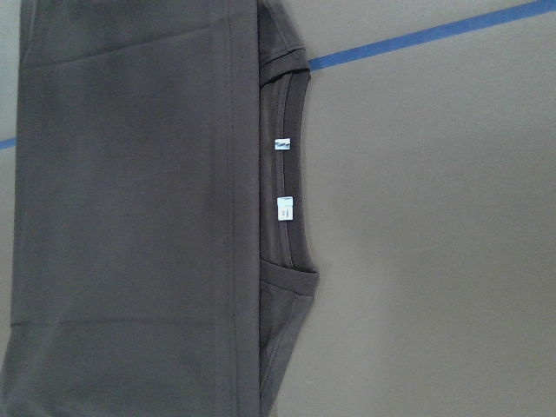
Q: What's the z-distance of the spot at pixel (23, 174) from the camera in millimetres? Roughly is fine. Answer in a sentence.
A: The camera is 441 millimeters from the spot at pixel (23, 174).
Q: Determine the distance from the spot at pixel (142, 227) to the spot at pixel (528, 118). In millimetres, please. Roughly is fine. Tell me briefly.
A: Around 327 millimeters.
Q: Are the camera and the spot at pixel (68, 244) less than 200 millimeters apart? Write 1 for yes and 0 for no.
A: 0
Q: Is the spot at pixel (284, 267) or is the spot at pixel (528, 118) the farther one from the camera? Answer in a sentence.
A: The spot at pixel (284, 267) is more distant.
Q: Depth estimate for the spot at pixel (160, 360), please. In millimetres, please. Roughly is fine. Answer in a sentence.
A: The camera is 361 millimeters from the spot at pixel (160, 360).
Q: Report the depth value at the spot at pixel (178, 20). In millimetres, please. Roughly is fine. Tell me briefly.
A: Close to 382 millimeters.
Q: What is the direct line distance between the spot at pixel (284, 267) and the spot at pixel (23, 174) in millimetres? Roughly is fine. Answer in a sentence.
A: It comes to 319 millimeters.
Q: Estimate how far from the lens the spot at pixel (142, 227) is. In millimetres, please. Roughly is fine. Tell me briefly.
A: About 379 millimeters.
